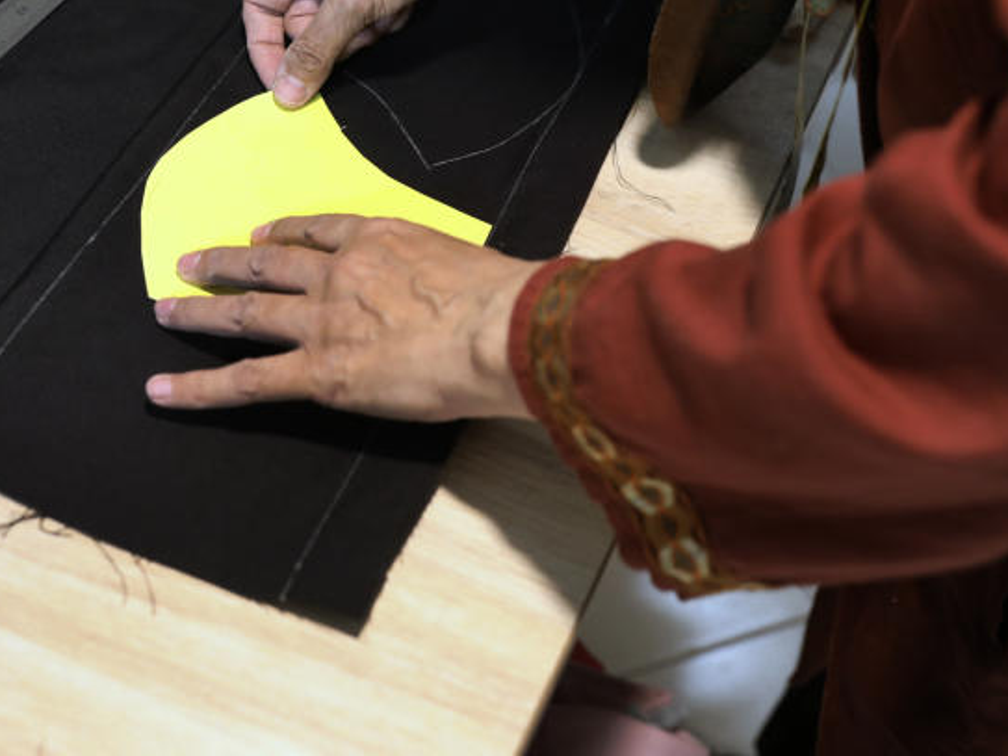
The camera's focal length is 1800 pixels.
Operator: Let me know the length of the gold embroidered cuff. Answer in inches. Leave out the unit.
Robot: 5.7
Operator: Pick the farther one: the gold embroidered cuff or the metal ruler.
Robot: metal ruler
